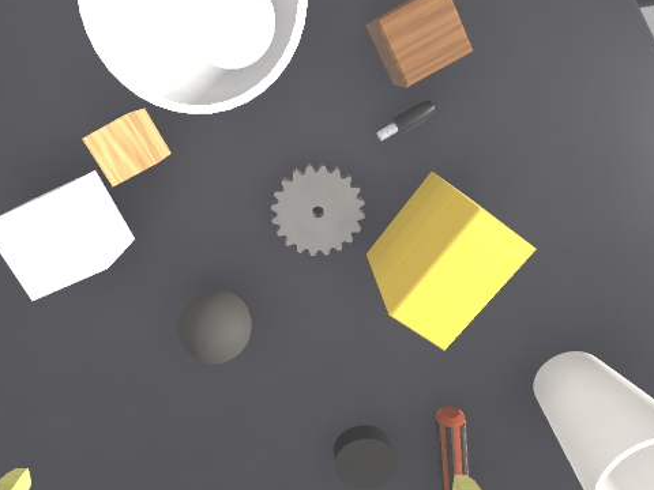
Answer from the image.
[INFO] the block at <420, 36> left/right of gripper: right
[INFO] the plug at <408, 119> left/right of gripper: right
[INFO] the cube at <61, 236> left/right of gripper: left
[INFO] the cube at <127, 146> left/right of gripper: left
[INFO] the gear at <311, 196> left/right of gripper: right
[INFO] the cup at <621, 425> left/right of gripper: right
